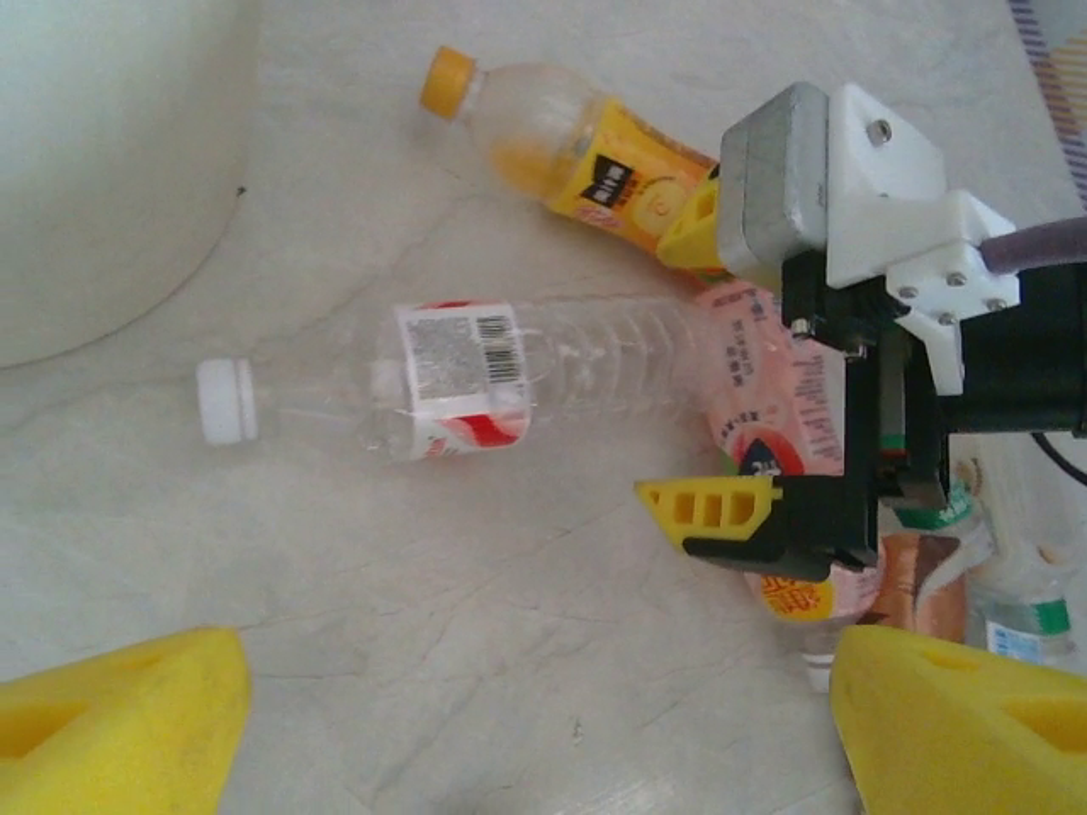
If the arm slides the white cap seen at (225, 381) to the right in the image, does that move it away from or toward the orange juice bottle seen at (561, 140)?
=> toward
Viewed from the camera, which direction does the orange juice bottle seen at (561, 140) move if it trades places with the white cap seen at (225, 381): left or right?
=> left
